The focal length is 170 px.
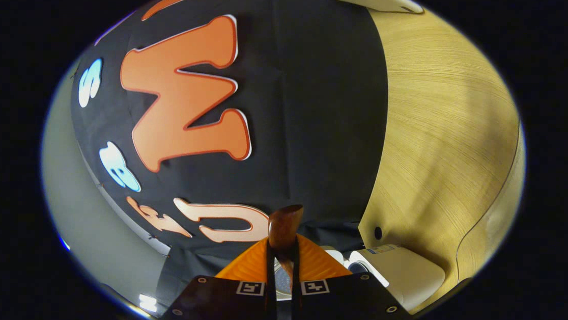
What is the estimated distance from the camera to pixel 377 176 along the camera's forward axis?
1.627 ft

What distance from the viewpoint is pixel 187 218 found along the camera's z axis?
1.545 feet

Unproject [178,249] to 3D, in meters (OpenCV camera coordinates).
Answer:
(-0.647, 0.621, 0.697)

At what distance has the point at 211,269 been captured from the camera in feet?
2.172

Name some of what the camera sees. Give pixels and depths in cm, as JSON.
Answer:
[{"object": "spoon", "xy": [284, 227], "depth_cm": 10.2}]

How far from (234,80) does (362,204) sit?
57.4cm

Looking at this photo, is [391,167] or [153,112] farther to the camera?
[391,167]

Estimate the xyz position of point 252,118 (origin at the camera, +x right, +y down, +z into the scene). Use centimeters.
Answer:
(-6.4, -9.7, 32.0)

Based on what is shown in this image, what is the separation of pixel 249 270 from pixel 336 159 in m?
0.361

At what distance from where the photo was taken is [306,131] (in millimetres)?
349

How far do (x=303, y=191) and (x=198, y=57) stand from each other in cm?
44.9

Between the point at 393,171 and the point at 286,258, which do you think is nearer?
the point at 286,258

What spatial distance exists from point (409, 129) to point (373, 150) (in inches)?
4.88

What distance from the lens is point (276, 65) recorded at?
0.272 metres

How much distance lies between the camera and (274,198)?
43.5cm

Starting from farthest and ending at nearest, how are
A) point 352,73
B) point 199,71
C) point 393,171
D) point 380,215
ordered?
point 380,215, point 393,171, point 352,73, point 199,71

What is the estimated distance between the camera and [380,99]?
1.089 feet

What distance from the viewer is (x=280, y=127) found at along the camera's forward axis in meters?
0.337
